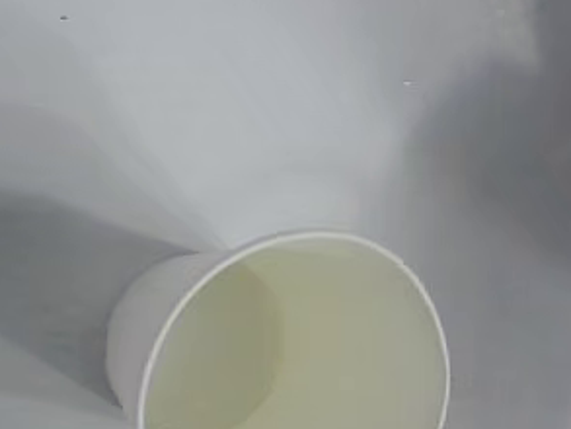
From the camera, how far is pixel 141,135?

27.1 cm.

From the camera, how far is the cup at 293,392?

27.6 cm.

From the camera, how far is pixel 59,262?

26.4 cm.

